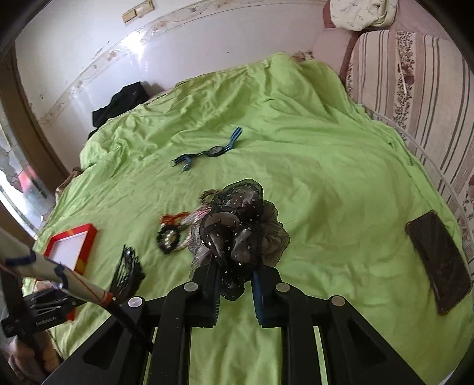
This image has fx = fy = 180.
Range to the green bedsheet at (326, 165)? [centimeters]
32.2
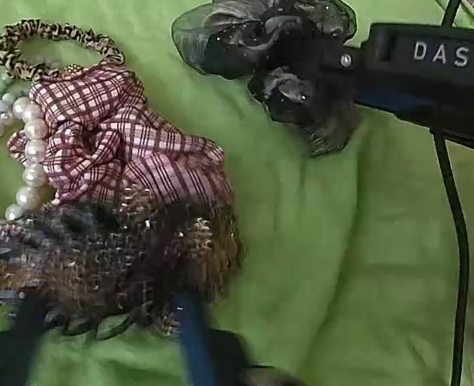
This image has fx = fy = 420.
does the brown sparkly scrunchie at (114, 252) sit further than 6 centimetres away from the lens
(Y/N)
Y
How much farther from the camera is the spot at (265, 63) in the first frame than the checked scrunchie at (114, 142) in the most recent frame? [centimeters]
33.2
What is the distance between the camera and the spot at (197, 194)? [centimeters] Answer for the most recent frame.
15.3
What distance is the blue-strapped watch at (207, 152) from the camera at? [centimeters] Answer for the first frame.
48.9
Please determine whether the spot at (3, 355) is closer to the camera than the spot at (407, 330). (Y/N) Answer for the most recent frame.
Y
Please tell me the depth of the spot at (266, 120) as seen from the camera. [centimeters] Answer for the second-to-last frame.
44.7
